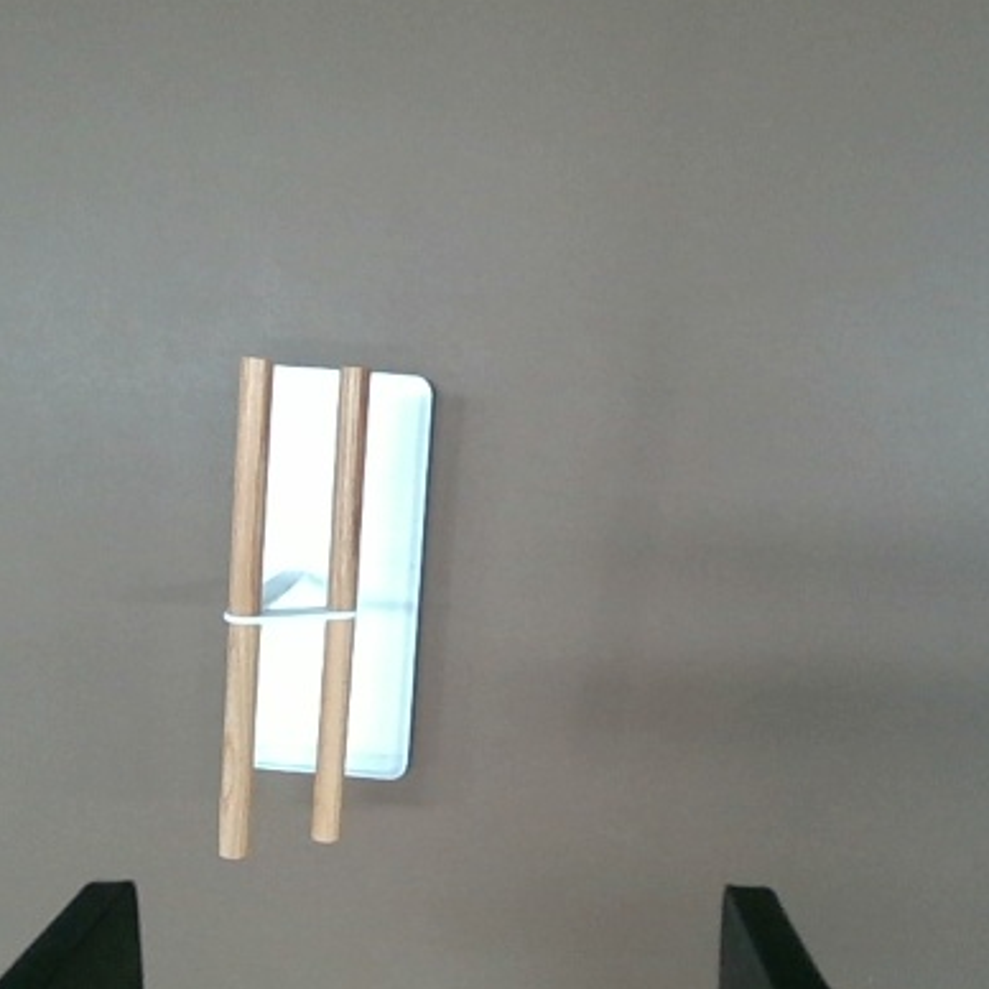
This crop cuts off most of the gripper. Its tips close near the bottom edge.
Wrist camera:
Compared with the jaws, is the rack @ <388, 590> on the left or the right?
left

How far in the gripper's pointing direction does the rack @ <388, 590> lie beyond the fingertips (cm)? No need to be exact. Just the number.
42

